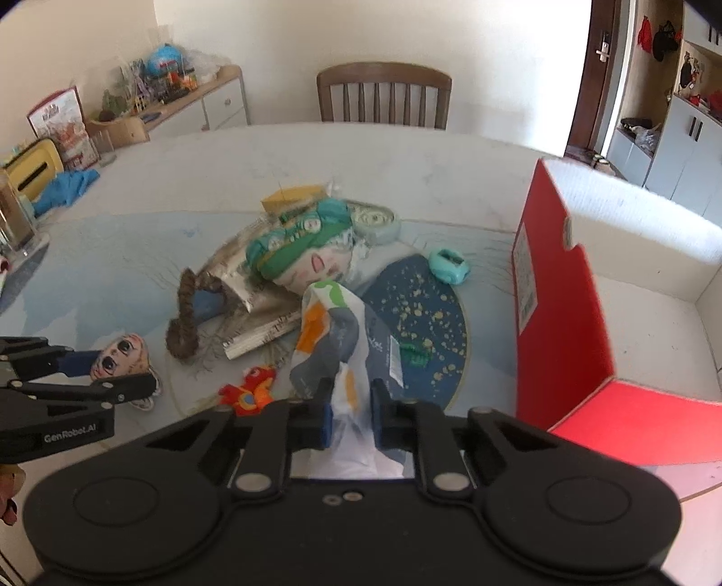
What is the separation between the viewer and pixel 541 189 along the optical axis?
0.220 metres

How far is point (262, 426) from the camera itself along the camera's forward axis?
0.079m

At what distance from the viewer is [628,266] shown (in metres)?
0.262

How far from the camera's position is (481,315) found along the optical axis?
26.1 centimetres

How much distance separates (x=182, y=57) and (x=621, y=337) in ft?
4.841

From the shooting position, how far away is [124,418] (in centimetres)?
20.6

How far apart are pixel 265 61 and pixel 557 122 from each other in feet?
3.688

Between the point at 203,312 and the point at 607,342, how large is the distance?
11.27 inches

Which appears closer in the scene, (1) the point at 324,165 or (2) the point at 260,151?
(1) the point at 324,165

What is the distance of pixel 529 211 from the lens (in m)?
0.249

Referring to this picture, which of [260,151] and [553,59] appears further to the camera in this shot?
[553,59]

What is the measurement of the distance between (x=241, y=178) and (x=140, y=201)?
0.552ft

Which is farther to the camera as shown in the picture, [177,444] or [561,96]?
[561,96]

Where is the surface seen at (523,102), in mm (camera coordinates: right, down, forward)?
(618, -758, 945)

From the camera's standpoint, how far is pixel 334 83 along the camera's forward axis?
3.047 feet

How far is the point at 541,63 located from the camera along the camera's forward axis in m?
0.806

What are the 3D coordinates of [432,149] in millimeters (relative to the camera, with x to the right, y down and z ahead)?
(119, -243, 463)

